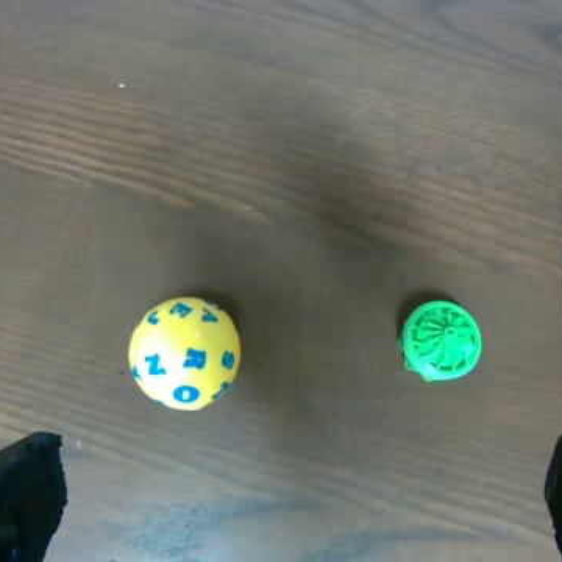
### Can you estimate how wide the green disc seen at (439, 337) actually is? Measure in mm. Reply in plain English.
The green disc seen at (439, 337): about 51 mm.

